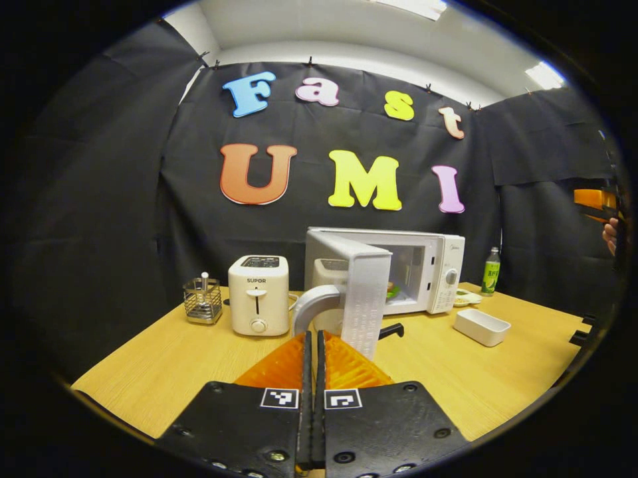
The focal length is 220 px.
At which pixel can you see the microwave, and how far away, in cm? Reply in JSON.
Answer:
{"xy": [423, 269], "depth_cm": 47.3}

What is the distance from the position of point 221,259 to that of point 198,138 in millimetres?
605

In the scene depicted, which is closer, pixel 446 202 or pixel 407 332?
pixel 407 332

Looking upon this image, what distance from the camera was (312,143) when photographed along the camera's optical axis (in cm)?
85.3

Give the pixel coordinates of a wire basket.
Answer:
(203,302)

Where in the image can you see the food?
[389,289]

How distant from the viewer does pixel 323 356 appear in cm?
10.2

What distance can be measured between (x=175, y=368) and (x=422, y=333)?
49.9 cm

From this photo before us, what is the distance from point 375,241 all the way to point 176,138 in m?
0.932

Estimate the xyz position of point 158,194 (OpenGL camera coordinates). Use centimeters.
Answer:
(-64.4, 20.4, -66.0)

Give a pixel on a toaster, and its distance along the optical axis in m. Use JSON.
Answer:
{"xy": [258, 295], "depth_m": 0.366}

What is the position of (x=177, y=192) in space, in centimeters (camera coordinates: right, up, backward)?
(-57.2, 21.4, -70.2)

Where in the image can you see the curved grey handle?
(314, 305)

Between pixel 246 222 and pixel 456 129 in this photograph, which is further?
pixel 456 129

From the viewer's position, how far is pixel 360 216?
887mm

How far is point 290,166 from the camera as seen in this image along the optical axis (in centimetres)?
83.4

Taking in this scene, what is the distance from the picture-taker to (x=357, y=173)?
884mm

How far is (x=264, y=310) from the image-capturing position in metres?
0.380

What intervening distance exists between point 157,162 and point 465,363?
1.166m

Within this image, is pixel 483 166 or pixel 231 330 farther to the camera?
pixel 483 166

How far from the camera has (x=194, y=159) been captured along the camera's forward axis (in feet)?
2.356

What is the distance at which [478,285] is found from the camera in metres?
0.961

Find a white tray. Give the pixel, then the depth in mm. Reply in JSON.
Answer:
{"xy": [482, 326], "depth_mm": 322}
